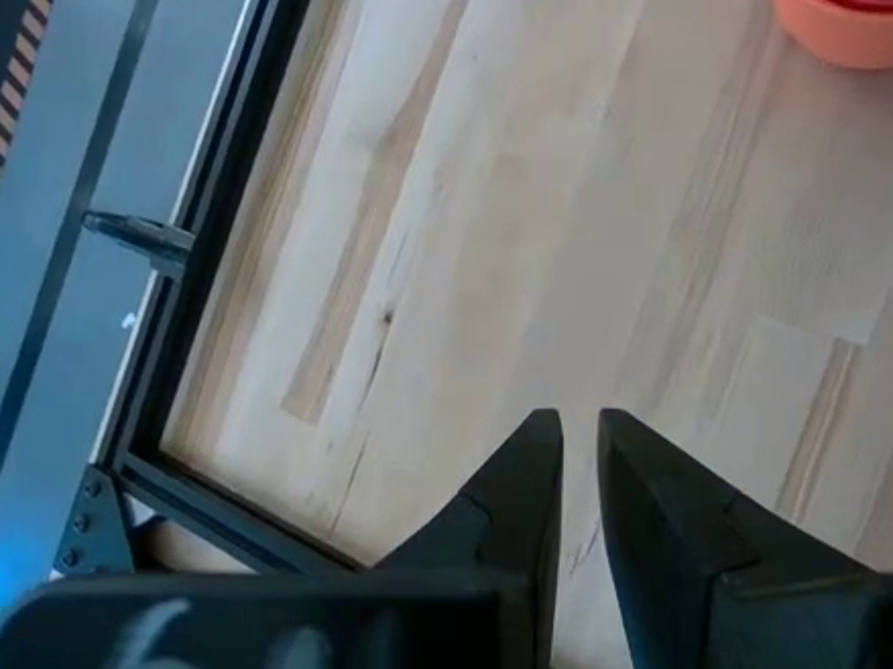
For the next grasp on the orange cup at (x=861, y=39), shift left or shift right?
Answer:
Right.
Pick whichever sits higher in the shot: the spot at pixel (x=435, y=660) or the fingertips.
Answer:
The fingertips.
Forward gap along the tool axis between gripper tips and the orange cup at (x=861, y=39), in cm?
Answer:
Around 17 cm.
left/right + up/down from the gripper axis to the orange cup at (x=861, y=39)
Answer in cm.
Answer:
Right 11 cm, up 7 cm.
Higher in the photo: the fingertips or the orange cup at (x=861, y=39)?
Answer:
The orange cup at (x=861, y=39).
